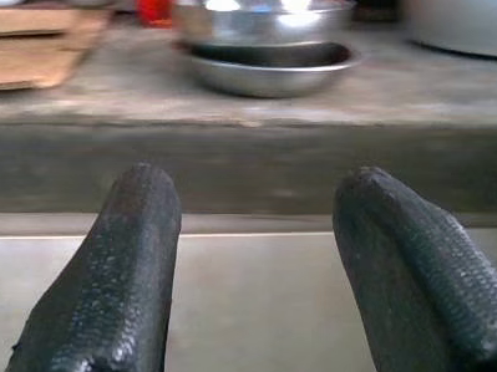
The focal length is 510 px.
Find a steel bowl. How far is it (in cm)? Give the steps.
Pixel: (241, 80)
Edge pixels: (197, 77), (345, 70)
Apparent span = sqrt((345 - 197)^2 + (77 - 70)^2) = 148 px
Real span: about 11.5 cm
Distance = focal length * real span / apparent span = 510 * 11.5 / 148 = 39.6 cm
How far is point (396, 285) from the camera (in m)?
0.072
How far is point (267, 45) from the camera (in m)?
0.382
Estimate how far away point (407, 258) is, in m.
0.070
